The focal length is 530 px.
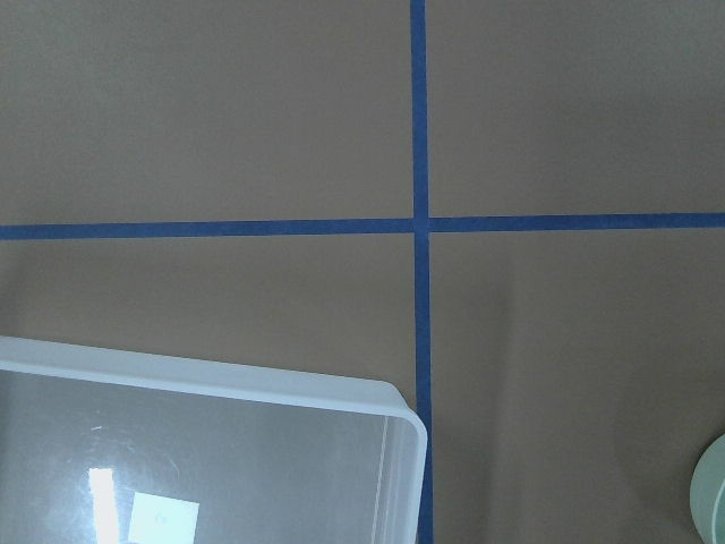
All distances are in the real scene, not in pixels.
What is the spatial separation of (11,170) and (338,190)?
217mm

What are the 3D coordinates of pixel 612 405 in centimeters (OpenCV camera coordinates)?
(15.9, 8.3, 33.6)

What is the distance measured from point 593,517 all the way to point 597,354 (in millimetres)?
105

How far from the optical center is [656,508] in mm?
336

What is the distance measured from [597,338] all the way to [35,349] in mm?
343

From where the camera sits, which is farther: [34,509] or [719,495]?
[34,509]

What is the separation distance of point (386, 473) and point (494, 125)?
0.234 metres

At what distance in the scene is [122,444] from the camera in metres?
0.347

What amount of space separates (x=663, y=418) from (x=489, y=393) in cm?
11.1

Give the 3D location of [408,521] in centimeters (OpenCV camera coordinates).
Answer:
(2.3, 12.5, 26.7)

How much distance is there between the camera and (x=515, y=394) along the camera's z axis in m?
0.338

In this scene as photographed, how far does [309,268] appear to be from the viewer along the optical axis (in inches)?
13.43

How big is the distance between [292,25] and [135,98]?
0.113m

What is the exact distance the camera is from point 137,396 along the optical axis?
34.6 centimetres

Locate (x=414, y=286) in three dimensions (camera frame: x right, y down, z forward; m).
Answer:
(0.033, 0.007, 0.339)

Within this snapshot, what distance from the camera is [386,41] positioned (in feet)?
1.104

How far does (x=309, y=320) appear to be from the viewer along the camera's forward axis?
1.121 feet

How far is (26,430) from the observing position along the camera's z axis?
35.0cm

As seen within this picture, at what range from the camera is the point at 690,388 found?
334 millimetres
